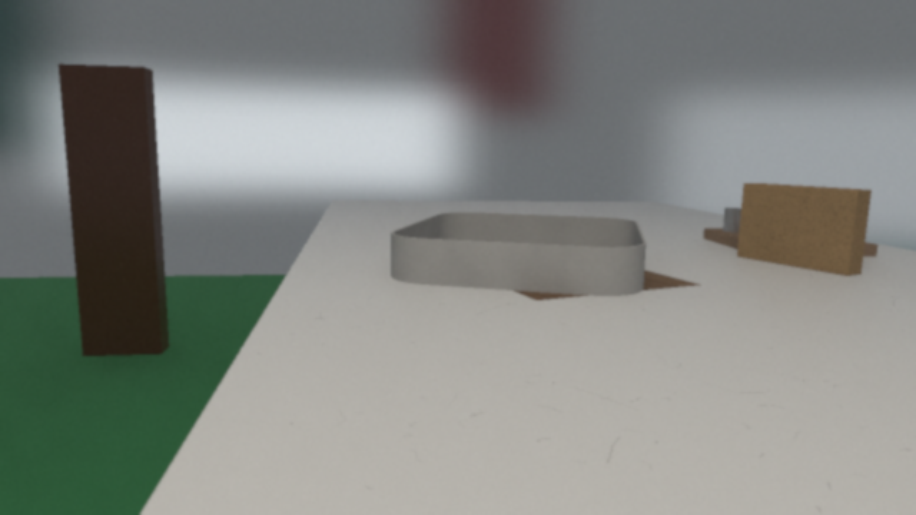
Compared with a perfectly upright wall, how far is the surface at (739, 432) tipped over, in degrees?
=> ~90 degrees
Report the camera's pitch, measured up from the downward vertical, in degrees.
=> ~80 degrees
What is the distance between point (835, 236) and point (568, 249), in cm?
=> ~36.5 centimetres
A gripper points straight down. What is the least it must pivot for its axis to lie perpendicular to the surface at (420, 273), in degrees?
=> ~90 degrees
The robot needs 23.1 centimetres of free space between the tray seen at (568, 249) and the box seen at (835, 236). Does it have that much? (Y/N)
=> N
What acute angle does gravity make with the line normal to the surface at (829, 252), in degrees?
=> ~90 degrees
